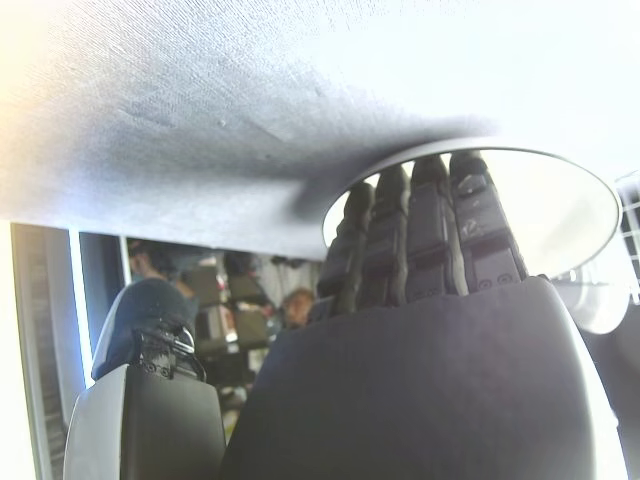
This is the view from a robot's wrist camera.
is the surface at (133, 71) more distant from the lens than the surface at (182, 109)
True or false? -> False.
Give me the range from the camera to the surface at (177, 113). -> 10.8 cm or so.
Estimate depth: the surface at (338, 40). -> The depth is 8.9 cm.
How far off is the surface at (134, 97) from whoever took this picture? -> Somewhere near 9.5 cm.
